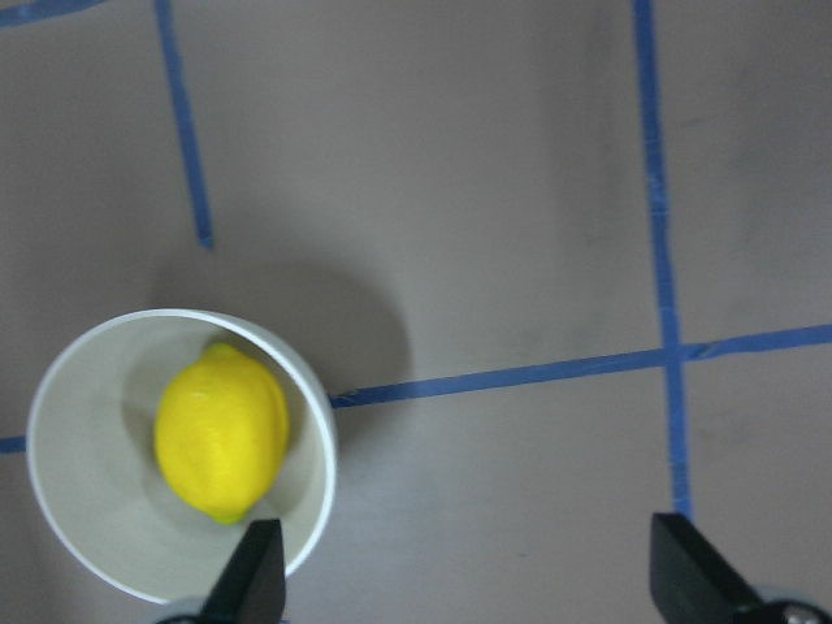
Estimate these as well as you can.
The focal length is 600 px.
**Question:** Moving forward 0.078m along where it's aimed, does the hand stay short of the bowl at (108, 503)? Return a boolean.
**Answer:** true

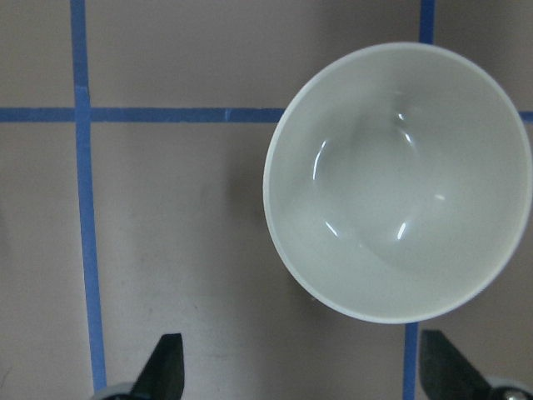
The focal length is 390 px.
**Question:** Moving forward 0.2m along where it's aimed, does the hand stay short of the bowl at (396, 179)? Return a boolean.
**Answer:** false

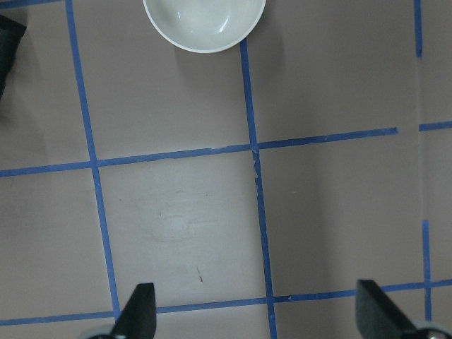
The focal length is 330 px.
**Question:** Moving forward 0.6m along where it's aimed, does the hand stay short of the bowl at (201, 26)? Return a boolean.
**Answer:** false

